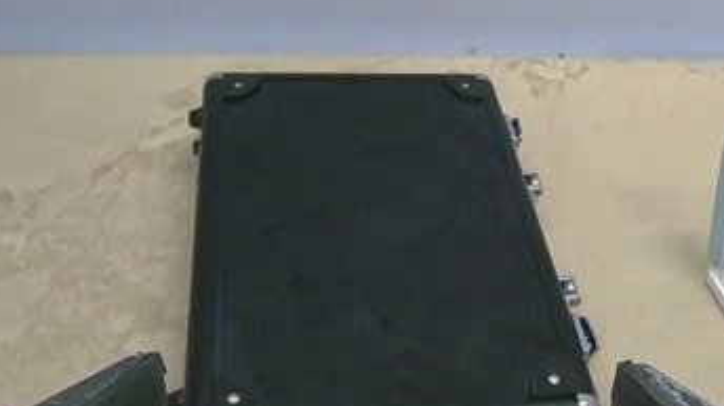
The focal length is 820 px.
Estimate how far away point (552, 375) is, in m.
0.416
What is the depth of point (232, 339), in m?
0.410
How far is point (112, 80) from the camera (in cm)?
64.8
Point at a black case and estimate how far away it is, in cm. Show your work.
Location: (386, 339)
Opposite edges: (192, 288), (560, 288)
Apparent span = 560 - 192 = 368 px
Actual span ≈ 20.0 cm
Depth = focal length × actual span / apparent span = 820 × 20.0 / 368 = 44.6 cm
